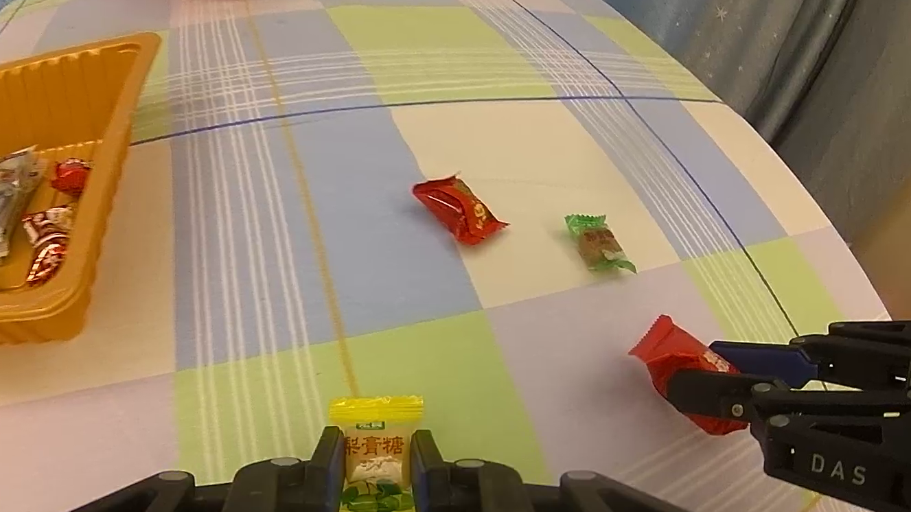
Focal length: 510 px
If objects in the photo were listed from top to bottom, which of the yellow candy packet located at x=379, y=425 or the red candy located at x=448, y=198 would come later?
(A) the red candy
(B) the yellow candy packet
B
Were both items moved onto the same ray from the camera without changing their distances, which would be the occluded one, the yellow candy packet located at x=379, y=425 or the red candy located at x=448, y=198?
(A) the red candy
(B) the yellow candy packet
A
